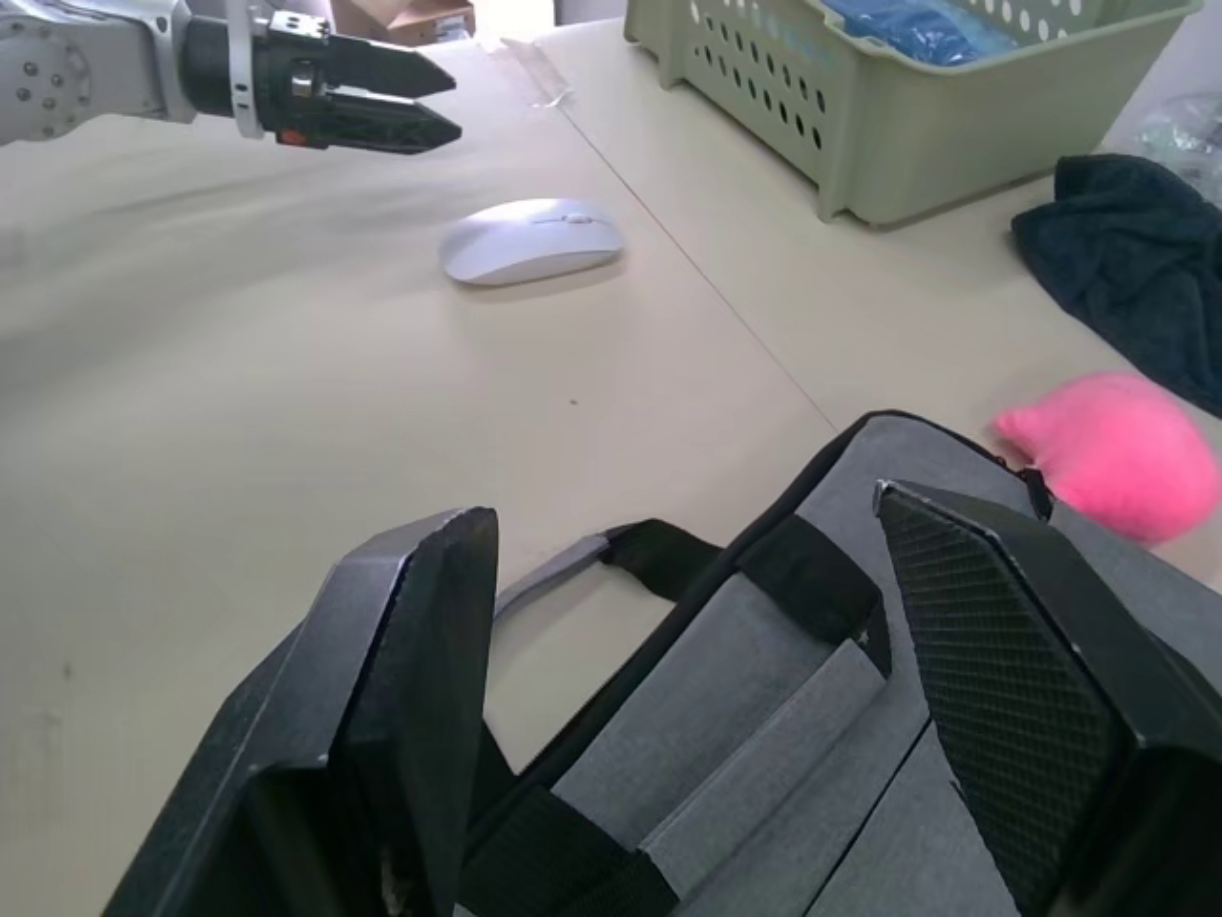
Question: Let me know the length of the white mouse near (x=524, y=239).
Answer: roughly 4.2 inches

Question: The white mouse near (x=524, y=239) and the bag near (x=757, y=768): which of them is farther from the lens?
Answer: the white mouse

